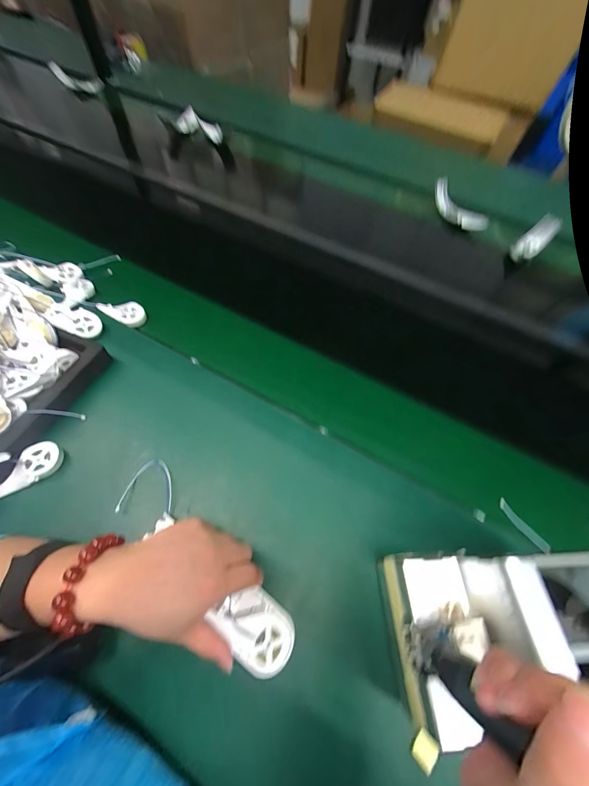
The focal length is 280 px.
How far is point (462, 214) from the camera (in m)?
0.731
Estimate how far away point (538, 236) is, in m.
0.713
